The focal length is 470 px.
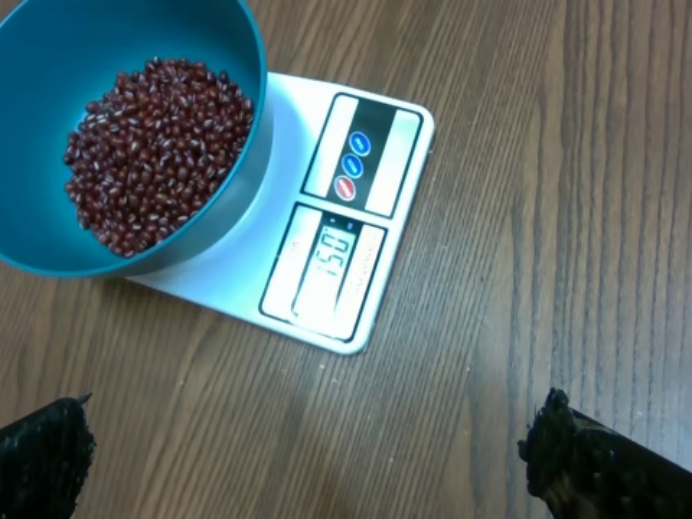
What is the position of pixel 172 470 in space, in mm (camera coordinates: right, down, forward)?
(-102, 124, 266)

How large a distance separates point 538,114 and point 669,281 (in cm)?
11.6

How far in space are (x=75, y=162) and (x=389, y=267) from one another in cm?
19.5

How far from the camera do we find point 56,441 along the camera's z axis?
82mm

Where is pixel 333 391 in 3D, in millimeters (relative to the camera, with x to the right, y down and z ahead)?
(-7, 74, 263)

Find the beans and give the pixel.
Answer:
[157,137]

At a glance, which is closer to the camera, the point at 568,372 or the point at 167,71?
the point at 568,372

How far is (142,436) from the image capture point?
274 mm

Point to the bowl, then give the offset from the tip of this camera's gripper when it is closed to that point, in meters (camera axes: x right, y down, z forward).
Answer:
(15, 87), offset (-0.177, -0.129, 0.152)

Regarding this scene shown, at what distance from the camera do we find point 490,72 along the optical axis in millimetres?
296

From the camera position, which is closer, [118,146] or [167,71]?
[118,146]

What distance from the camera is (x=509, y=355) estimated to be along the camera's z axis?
0.25 metres

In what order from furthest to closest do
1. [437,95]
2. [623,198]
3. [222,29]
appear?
1. [437,95]
2. [623,198]
3. [222,29]

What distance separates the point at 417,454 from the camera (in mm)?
249

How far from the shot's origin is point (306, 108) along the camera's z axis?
284 mm

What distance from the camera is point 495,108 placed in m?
0.29

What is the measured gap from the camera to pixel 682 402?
0.777 feet

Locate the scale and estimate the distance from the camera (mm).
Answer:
(287, 117), 284 mm

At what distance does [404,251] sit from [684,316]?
14.5 centimetres
